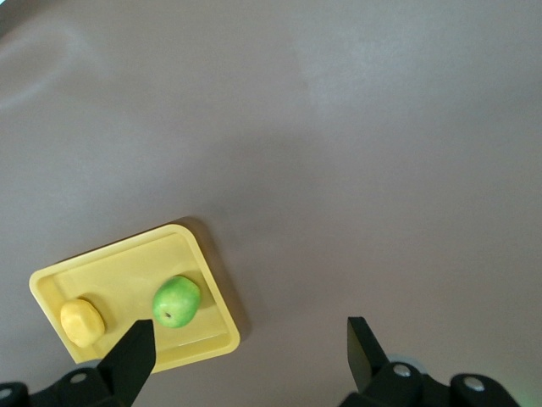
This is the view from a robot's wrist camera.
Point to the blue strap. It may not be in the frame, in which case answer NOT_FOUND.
NOT_FOUND
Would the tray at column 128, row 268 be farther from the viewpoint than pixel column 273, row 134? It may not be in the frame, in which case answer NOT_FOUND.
Yes.
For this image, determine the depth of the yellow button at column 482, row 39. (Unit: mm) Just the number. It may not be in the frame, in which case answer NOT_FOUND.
NOT_FOUND
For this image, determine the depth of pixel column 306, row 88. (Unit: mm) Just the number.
489
